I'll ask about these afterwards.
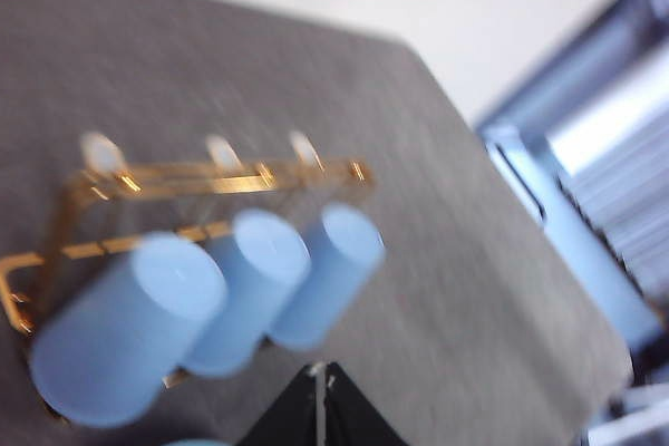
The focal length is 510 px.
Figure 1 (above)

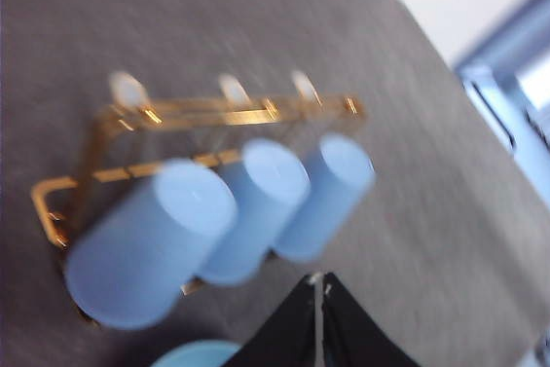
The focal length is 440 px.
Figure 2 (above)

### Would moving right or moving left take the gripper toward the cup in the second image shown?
Left.

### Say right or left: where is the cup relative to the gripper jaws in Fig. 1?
Left.

